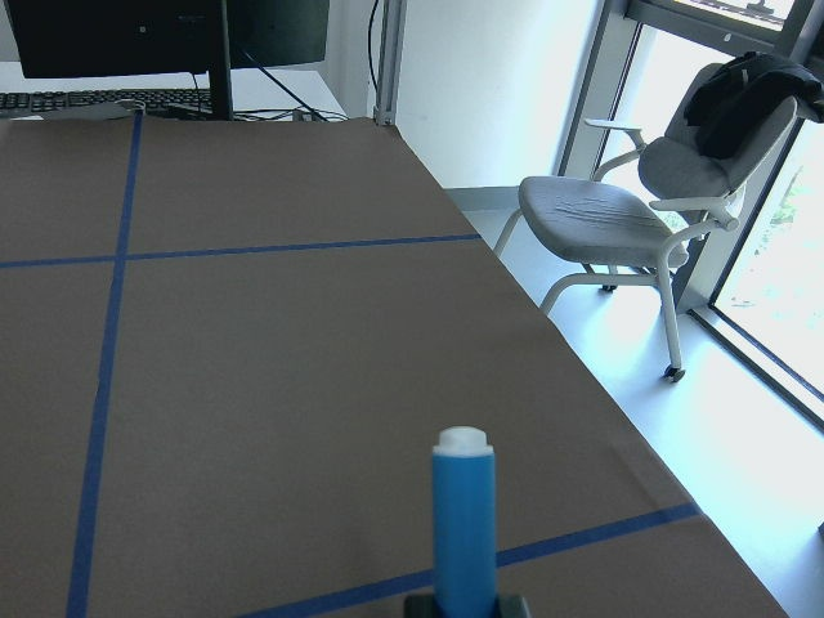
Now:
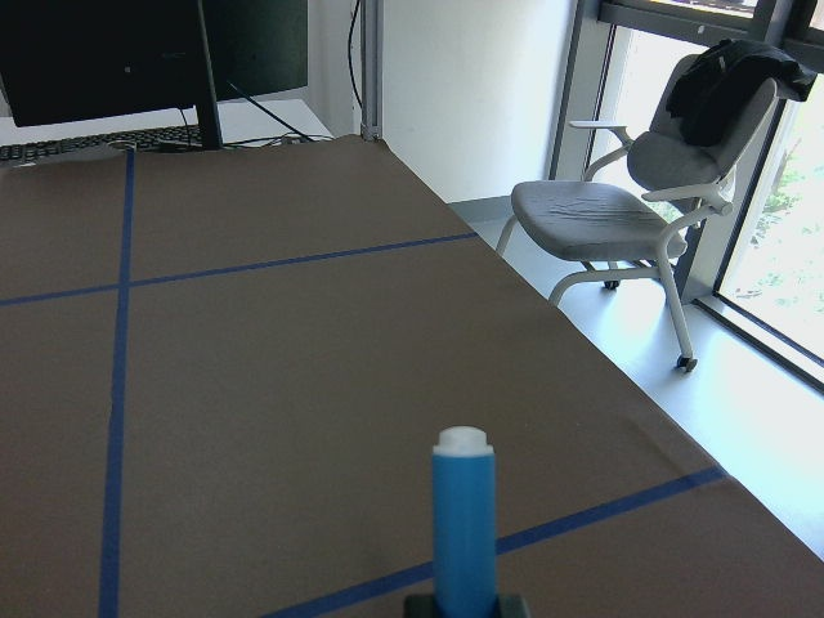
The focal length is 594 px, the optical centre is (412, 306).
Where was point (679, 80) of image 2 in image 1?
[699, 88]
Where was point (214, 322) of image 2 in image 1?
[208, 305]
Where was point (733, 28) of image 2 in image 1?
[760, 40]
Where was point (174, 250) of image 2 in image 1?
[174, 225]
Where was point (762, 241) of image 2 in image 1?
[764, 252]
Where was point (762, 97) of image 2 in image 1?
[781, 114]
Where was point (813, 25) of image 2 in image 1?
out of view
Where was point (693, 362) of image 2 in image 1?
[681, 372]
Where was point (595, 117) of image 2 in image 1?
[611, 117]
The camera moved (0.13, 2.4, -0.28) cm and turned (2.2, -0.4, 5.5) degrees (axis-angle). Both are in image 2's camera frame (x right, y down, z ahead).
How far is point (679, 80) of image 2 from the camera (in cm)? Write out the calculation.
Match in image 1: (699, 88)
Lens distortion: small
With the camera's turn undone = (699, 88) rotated by (-2.2, 0.4, -5.5) degrees = (679, 87)
Parallax in y = 87 - 80 = 7 px, too small to triangulate
Depth: about 178.0 cm
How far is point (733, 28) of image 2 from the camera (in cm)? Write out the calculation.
Match in image 1: (760, 40)
Lens distortion: small
With the camera's turn undone = (760, 40) rotated by (-2.2, 0.4, -5.5) degrees = (734, 34)
Parallax in y = 34 - 28 = 6 px, too small to triangulate
Depth: about 196.9 cm
